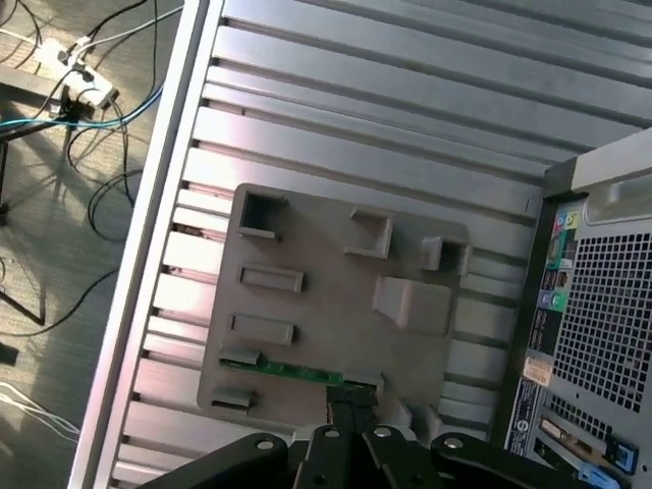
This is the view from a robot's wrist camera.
Please identify which of the spot at pixel (x=438, y=323) and the spot at pixel (x=311, y=321) is nearest the camera. Use a full sentence.
Answer: In the comparison between the spot at pixel (x=438, y=323) and the spot at pixel (x=311, y=321), the closer to the camera is the spot at pixel (x=438, y=323).
Please identify which of the grey plastic tray at pixel (x=327, y=294) and the spot at pixel (x=101, y=293) is nearest the camera. Use a full sentence.
Answer: In the comparison between the grey plastic tray at pixel (x=327, y=294) and the spot at pixel (x=101, y=293), the closer to the camera is the grey plastic tray at pixel (x=327, y=294).
Please identify which of the spot at pixel (x=289, y=159) and the spot at pixel (x=68, y=93) is nearest the camera. Use a full sentence.
Answer: In the comparison between the spot at pixel (x=289, y=159) and the spot at pixel (x=68, y=93), the closer to the camera is the spot at pixel (x=289, y=159).
From where this photo was taken, how far away is the spot at pixel (x=543, y=255) in metres? Use a full sentence.
Answer: In camera coordinates, the spot at pixel (x=543, y=255) has a depth of 0.358 m.
At what distance from the camera does the spot at pixel (x=423, y=254) appear in metres? Use a full sentence.
Answer: The spot at pixel (x=423, y=254) has a depth from the camera of 0.362 m.
